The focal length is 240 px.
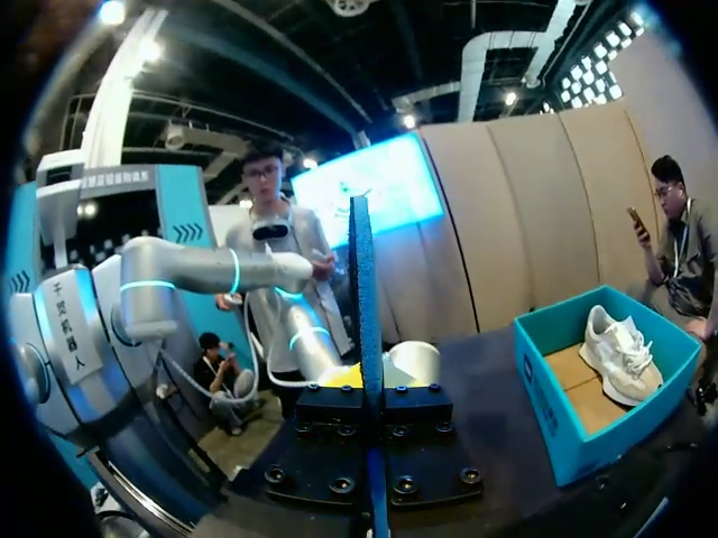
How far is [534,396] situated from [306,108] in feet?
18.425

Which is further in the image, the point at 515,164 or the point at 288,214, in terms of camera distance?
the point at 515,164

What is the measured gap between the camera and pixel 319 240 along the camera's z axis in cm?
106.9

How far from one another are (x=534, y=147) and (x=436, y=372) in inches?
84.51

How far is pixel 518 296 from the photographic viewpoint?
1.823 m

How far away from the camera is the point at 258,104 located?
3.322 metres

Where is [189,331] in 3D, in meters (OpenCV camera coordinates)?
(-1.806, 0.540, 1.720)

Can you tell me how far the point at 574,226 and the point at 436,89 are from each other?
401.3cm

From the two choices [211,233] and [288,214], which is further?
[211,233]

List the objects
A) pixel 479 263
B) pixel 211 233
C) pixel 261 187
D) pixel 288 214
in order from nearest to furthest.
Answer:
pixel 261 187
pixel 288 214
pixel 479 263
pixel 211 233

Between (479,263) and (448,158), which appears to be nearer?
(448,158)

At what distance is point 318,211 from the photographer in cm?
172.4

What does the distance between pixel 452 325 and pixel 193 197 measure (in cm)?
305.0

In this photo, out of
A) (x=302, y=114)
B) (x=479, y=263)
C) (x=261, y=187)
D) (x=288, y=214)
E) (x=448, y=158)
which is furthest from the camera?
(x=302, y=114)

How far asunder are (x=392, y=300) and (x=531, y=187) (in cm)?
159.4

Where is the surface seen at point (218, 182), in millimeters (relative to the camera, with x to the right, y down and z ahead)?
(-3497, -2082, 4110)

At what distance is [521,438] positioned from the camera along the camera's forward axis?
29.2 centimetres

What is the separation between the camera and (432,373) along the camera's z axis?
346 millimetres

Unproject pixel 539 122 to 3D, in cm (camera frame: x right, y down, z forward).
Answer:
(147.1, -137.6, 140.1)

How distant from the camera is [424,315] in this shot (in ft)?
6.360

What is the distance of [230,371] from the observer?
176.6 cm

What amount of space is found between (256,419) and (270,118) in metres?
5.305

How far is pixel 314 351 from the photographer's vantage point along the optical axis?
472mm
